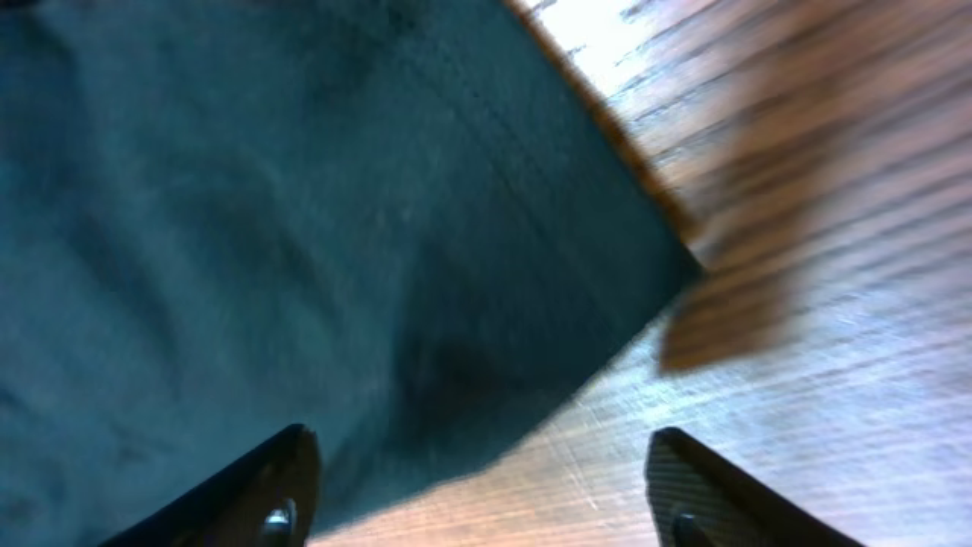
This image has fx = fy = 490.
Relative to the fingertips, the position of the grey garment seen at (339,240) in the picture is higher.
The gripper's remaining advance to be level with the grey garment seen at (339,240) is 4 cm.
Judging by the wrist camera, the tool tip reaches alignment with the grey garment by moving up.
